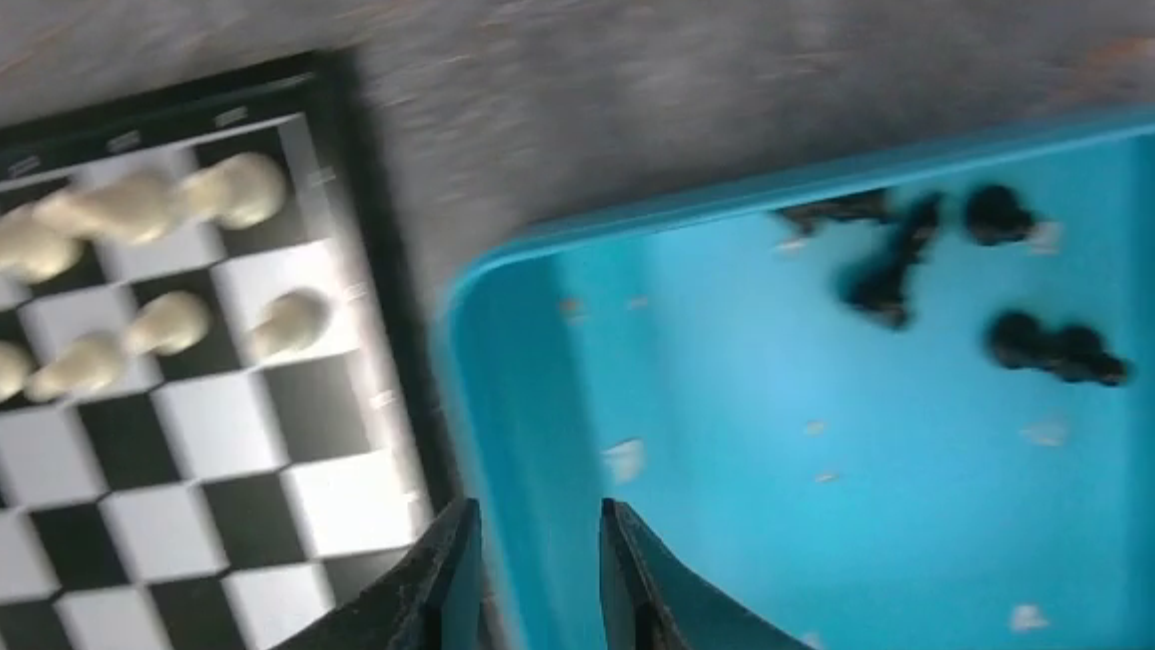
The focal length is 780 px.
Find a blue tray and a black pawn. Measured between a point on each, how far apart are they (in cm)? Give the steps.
Blue tray: pixel (892, 493), depth ≈ 23.6 cm
Black pawn: pixel (998, 221), depth ≈ 20.3 cm
Difference across the image ≈ 7.5 cm
Depth difference = 23.6 − 20.3 = 3.3 cm
Straight-line distance = √(difference across the image² + depth difference²) = √(7.5² + 3.3²) = 8.2 cm
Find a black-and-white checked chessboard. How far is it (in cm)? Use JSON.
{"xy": [188, 511], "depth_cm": 24.6}
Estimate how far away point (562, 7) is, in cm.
20.4
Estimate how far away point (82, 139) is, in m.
0.211
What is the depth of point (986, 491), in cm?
23.3
